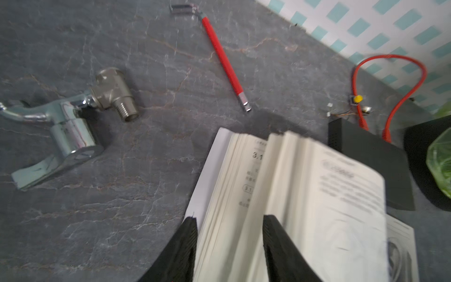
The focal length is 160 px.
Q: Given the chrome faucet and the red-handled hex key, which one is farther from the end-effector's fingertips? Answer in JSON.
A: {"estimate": "red-handled hex key"}
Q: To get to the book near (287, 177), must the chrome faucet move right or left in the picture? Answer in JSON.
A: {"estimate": "right"}
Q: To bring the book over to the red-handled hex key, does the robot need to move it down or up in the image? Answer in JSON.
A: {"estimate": "up"}
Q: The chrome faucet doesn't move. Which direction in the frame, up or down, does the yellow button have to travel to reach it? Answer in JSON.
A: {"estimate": "down"}
